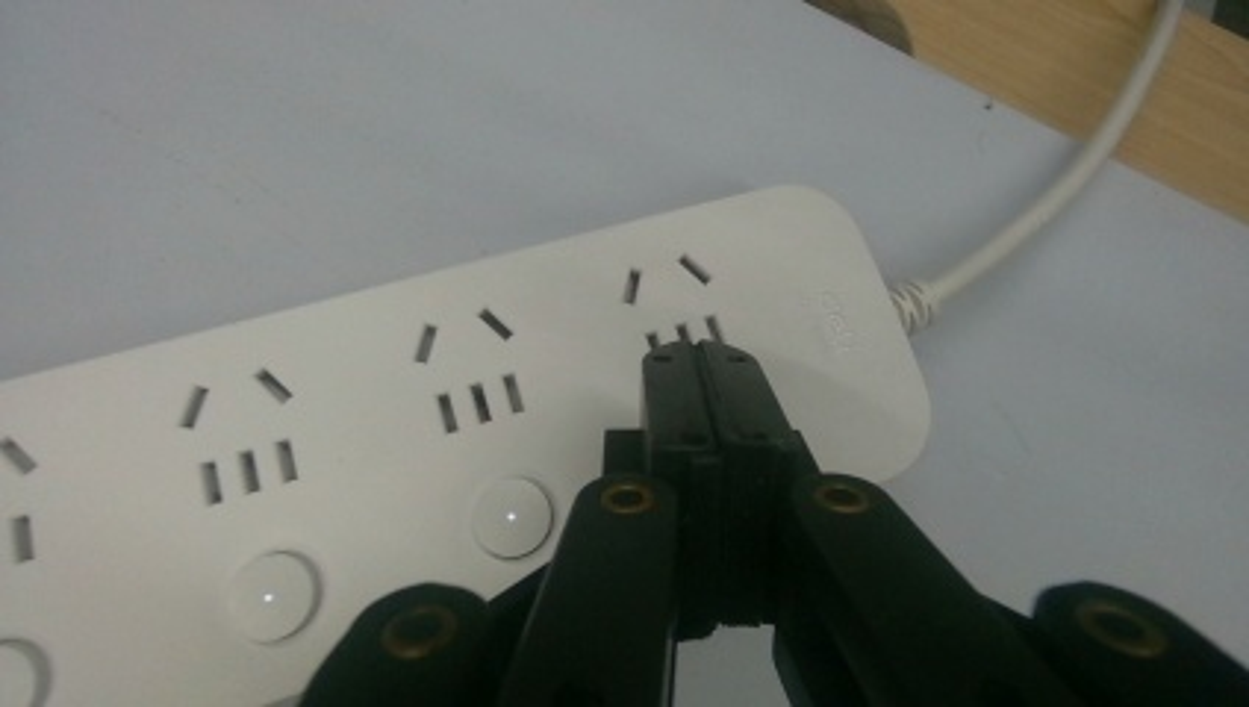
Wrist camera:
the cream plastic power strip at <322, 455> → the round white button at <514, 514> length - 0.04 metres
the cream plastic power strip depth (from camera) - 0.12 metres
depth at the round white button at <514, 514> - 0.12 metres
